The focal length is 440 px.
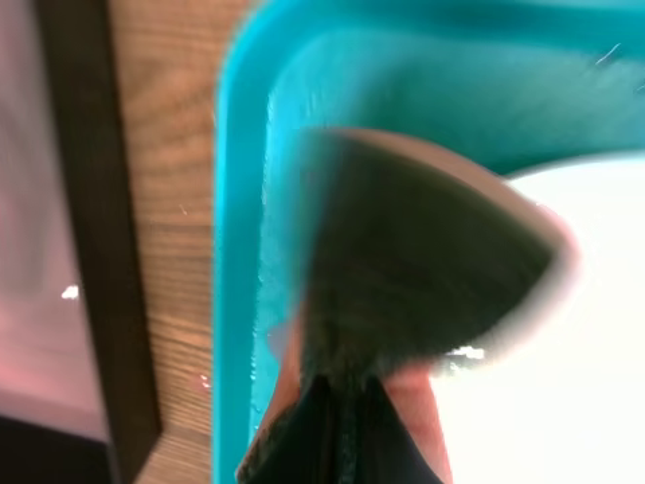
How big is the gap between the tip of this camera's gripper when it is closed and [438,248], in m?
0.081

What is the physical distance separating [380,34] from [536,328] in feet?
0.407

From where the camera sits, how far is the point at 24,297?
9.68 inches

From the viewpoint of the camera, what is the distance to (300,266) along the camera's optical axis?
191mm

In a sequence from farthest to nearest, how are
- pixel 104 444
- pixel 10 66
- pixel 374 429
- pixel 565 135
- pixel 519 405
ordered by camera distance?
pixel 104 444 > pixel 10 66 > pixel 519 405 > pixel 565 135 > pixel 374 429

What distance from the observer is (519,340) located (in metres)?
0.168

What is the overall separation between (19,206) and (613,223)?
264 millimetres

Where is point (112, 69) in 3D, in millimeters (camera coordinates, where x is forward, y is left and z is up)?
(183, 86, 71)

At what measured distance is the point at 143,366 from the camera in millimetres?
228

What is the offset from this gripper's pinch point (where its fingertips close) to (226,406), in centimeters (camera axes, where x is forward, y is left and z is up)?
(12.3, 5.1, -4.8)

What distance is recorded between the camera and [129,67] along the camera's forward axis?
18.4 cm

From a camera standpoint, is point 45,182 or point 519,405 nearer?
point 519,405

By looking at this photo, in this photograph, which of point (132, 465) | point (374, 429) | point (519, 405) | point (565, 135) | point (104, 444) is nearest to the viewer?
point (374, 429)

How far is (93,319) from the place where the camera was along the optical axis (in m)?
0.184

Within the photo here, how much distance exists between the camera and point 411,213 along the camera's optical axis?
0.159m

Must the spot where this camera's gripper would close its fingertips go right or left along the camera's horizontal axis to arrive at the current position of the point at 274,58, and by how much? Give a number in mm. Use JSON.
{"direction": "left", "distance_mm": 21}

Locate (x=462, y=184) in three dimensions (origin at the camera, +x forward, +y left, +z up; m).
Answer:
(0.154, -0.051, 0.020)

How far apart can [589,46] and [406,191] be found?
0.074 metres

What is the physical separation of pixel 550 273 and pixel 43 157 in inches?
8.93

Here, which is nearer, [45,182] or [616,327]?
[616,327]

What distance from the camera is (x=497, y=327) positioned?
0.169 meters

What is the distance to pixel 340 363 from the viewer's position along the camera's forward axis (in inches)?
3.37

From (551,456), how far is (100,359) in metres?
0.198

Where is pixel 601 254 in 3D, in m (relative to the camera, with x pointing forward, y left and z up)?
(0.148, -0.098, -0.005)

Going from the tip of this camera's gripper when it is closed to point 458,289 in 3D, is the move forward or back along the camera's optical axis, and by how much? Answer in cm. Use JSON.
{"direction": "forward", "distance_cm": 6.6}

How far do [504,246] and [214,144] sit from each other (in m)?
0.123

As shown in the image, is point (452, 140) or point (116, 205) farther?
point (116, 205)
